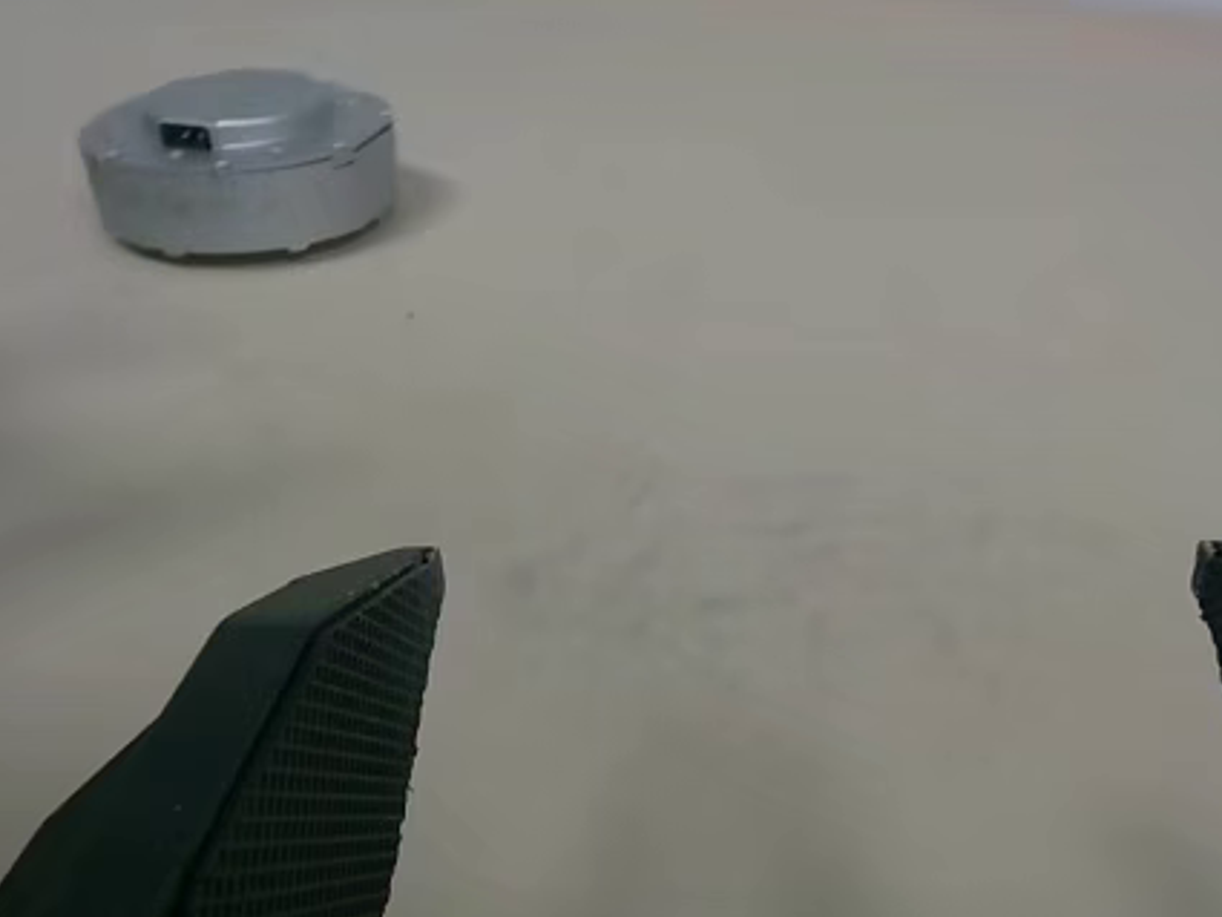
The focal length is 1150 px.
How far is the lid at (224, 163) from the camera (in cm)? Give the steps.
Actual size ~ 8.7 cm
Endpoints: (88, 171), (396, 155)
Apparent size = sqrt((396 - 88)**2 + (171 - 155)**2) = 308 px
Depth = focal length * actual size / apparent size = 1150 * 8.7 / 308 = 32.5 cm
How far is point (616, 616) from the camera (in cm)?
20.8
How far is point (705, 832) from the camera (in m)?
0.167
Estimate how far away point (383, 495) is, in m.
0.235
